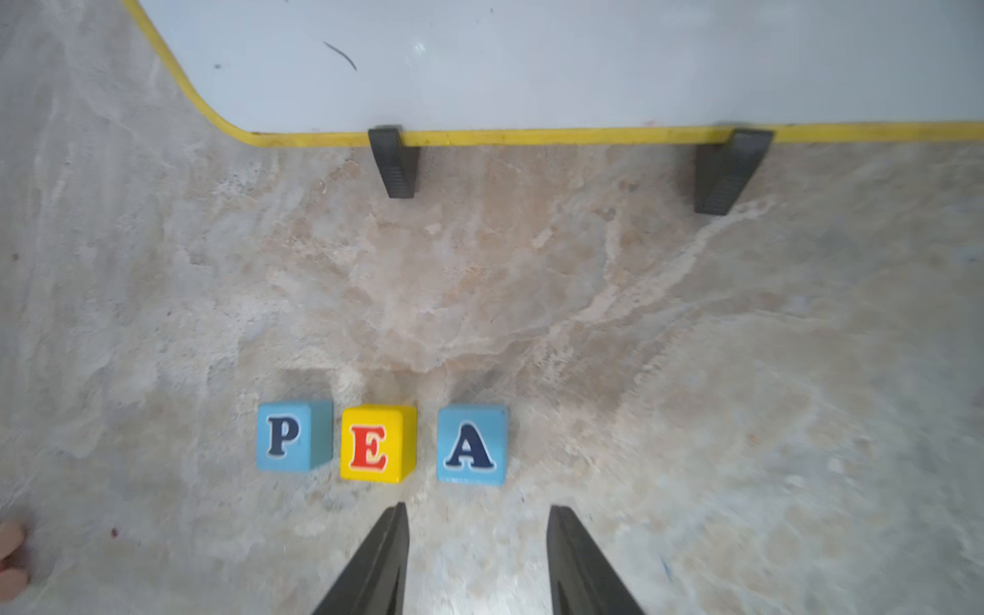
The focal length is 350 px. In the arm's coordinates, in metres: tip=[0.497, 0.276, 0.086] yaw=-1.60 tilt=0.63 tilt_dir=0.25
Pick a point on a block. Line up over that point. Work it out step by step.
Block: pixel (471, 444)
Spot straight below the gripper: (503, 470)
Offset right in the picture ≈ -0.013 m
Offset up in the picture ≈ 0.010 m
Picture right, in the arm's axes = (cos(yaw), sin(yaw)) = (cos(-1.60), sin(-1.60)) = (-0.029, -1.000)
Picture up, in the arm's axes = (-sin(yaw), cos(yaw)) = (1.000, -0.029)
Move = offset right * picture right + offset up * picture up = -0.013 * (-0.029, -1.000) + 0.010 * (1.000, -0.029) = (0.010, 0.013) m
Target = tip + move = (0.497, 0.276) + (0.010, 0.013) = (0.507, 0.289) m
Length of the move = sqrt(0.010^2 + 0.013^2) = 0.016 m
Lined up before the move (within 0.02 m)? 0.016 < 0.02, so yes
